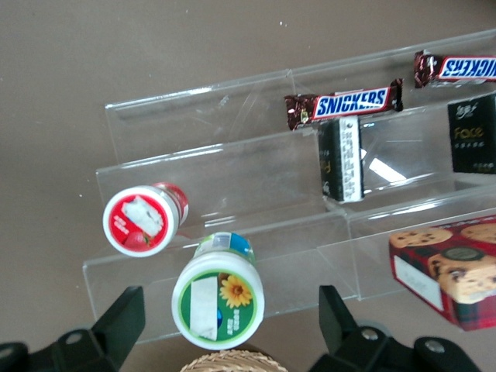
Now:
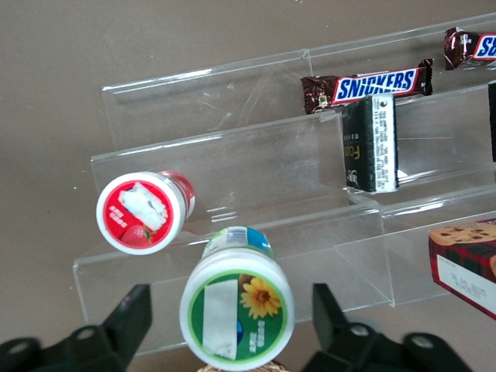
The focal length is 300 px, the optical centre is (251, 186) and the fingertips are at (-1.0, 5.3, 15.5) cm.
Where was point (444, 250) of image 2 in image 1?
[399, 252]
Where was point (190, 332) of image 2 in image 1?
[180, 319]
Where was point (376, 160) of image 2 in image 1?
[343, 174]
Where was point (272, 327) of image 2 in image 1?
[245, 314]
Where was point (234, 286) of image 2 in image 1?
[214, 281]
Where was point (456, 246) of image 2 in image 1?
[407, 249]
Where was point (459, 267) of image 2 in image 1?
[409, 266]
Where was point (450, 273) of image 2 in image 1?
[404, 271]
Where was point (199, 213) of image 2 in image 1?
[193, 219]
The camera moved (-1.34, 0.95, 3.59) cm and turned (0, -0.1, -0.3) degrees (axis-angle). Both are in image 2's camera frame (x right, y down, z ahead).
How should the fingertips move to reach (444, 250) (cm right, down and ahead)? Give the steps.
Same point in image 1: (399, 252)
Lens distortion: small
Corrected for the turn = (399, 252) rotated by (0, 0.1, 0.3) degrees = (399, 253)
Parallax in x = 399 − 444 = -45 px
Pixels from centre = 399 − 251 = 148 px
Depth = (focal length × move right − pixels from centre × move ahead) ÷ parallax = (300 × (-1.34) − 148 × 3.59) ÷ (-45) = (-402 − 531.32) ÷ (-45) = -933.32 ÷ (-45) = 20.7 cm
Right of the camera ≈ 13.5 cm
Down from the camera ≈ 4.5 cm
From the fingertips = (right, down, depth) − fingertips = (13.5, 4.5, 20.7) − (-1.0, 5.3, 15.5) = (14.5, -0.8, 5.2) cm
Between the fingers? no
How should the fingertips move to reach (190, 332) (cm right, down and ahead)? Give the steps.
Same point in image 1: (180, 319)
Lens distortion: small, but the point shifts too little to triangulate reliably
Estimated depth ≈ 13.6 cm
Right of the camera = (x − centre x) × depth ÷ focal length = (190 − 251) × 13.6 ÷ 300 = -2.8 cm
Down from the camera = (y − centre y) × depth ÷ focal length = (332 − 186) × 13.6 ÷ 300 = 6.6 cm
From the fingertips = (right, down, depth) − fingertips = (-2.8, 6.6, 13.6) − (-1.0, 5.3, 15.5) = (-1.8, 1.3, -1.9) cm
Between the fingers? maybe
